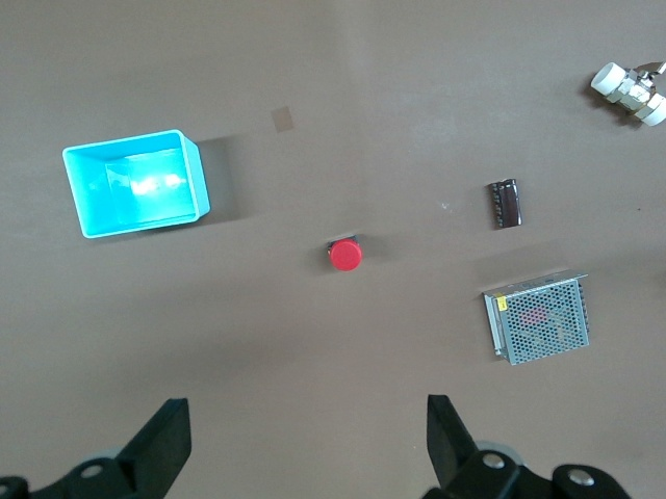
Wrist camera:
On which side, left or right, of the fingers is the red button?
right

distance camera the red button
489 millimetres

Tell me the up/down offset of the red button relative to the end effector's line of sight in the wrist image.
up by 32 millimetres

